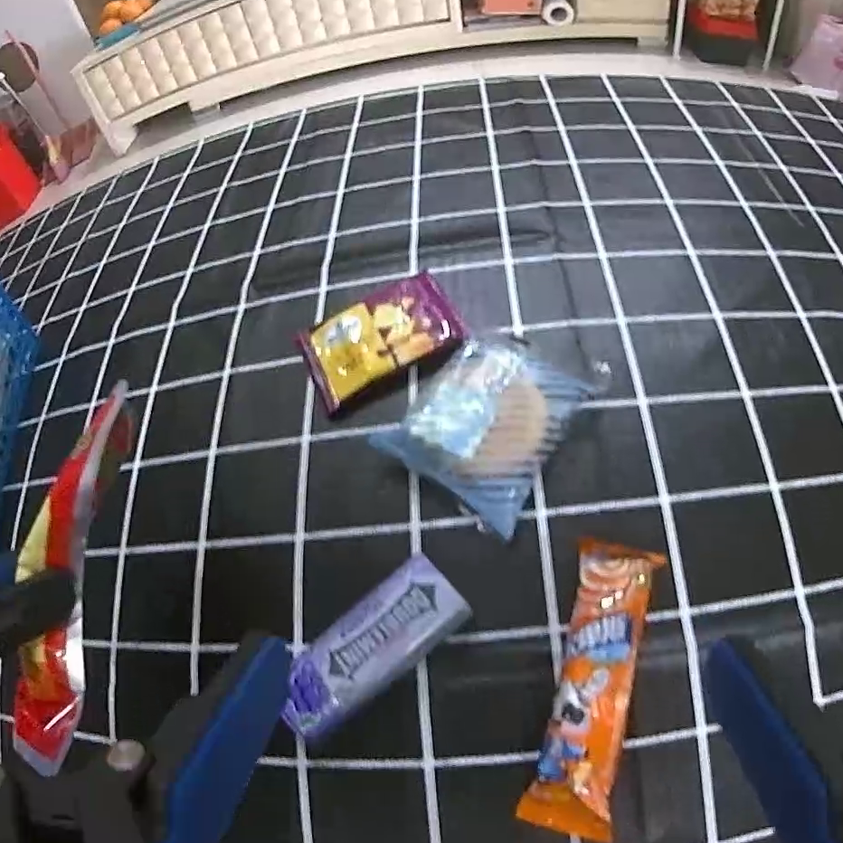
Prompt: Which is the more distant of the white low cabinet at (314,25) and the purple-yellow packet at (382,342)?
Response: the white low cabinet

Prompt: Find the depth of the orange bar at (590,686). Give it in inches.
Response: 6.8 inches

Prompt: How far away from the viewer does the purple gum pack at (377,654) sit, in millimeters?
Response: 185 millimeters

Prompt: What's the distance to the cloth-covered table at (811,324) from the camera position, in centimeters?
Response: 25.3 centimeters

